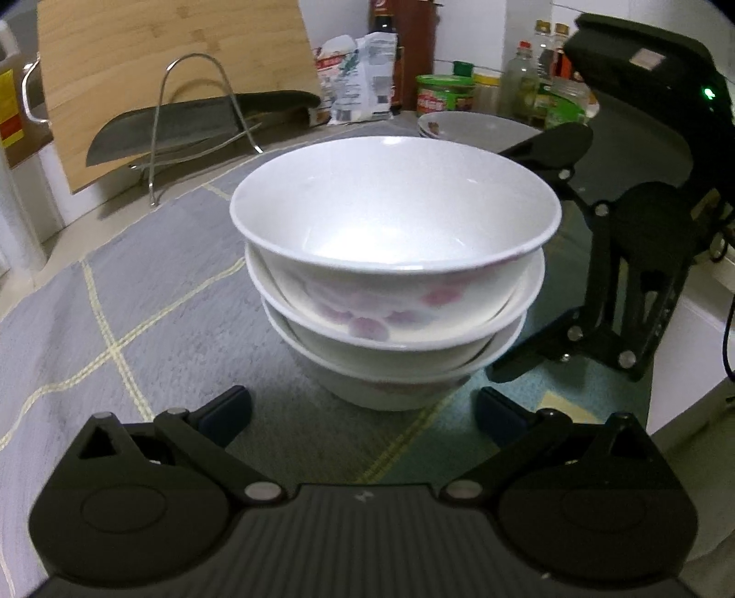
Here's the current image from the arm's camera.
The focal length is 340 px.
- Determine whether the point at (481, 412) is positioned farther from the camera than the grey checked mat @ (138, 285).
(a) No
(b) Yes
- a
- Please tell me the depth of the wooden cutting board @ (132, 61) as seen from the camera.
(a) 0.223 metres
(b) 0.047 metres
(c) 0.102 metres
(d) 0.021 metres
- a
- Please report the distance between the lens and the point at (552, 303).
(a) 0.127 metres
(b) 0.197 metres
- b
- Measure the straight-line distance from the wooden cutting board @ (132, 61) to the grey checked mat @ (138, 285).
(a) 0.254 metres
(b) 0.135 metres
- a
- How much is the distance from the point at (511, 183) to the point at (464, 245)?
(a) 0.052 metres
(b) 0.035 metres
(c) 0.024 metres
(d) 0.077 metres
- b
